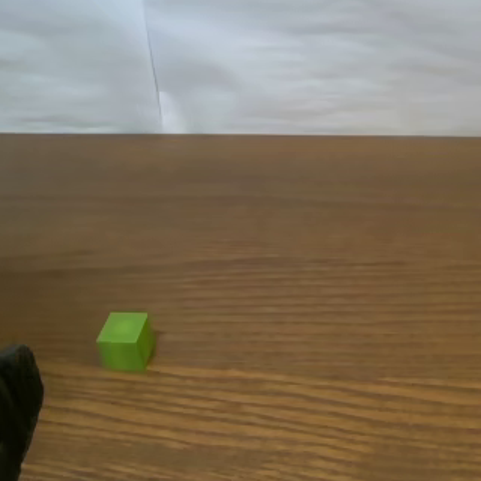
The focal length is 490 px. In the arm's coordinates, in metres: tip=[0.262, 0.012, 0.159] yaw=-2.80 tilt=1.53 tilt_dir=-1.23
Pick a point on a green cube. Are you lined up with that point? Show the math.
Green cube: pixel (127, 340)
Going straight down, the gripper lands: below the image
Offset right in the image ~ -0.103 m
Offset up in the image ~ 0.157 m
Image right, in the arm's axes = (cos(yaw), sin(yaw)) = (cos(-2.80), sin(-2.80)) = (-0.942, -0.335)
Image up, in the arm's axes = (-sin(yaw), cos(yaw)) = (0.335, -0.942)
Move = offset right * image right + offset up * image up = -0.103 * (-0.942, -0.335) + 0.157 * (0.335, -0.942) = (0.150, -0.113) m
Goal = tip + move = (0.262, 0.012) + (0.150, -0.113) = (0.412, -0.101) m
Length of the move = sqrt(0.150**2 + (-0.113)**2) = 0.188 m
Lined up (within 0.02 m)? 0.188 >= 0.02, so no
